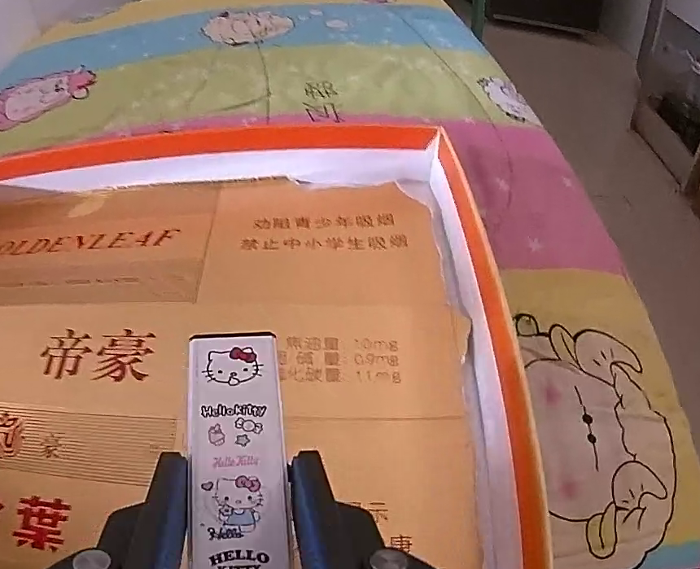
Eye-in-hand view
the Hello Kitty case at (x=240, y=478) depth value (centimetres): 11
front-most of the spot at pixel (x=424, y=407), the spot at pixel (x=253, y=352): spot at pixel (x=253, y=352)
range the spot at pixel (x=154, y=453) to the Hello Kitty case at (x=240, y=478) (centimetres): 6
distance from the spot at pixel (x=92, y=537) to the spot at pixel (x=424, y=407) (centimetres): 12
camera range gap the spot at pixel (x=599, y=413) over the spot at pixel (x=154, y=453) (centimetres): 2
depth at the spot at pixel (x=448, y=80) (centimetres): 35
